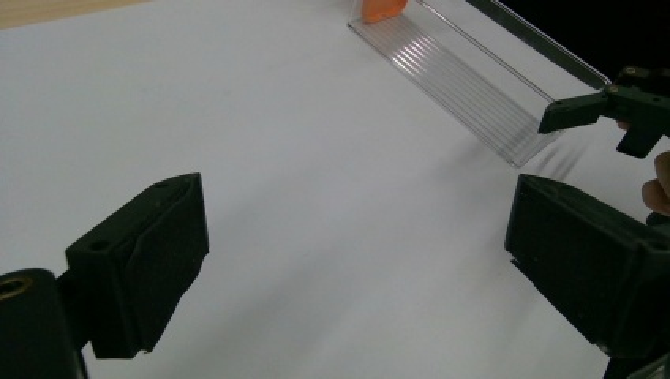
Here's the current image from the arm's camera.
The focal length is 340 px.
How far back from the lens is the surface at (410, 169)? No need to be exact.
approximately 12 inches
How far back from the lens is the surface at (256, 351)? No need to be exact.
approximately 8 inches
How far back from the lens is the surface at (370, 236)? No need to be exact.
approximately 10 inches
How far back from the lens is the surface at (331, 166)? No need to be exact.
approximately 11 inches
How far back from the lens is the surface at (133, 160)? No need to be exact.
approximately 10 inches
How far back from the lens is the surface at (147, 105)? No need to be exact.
approximately 11 inches
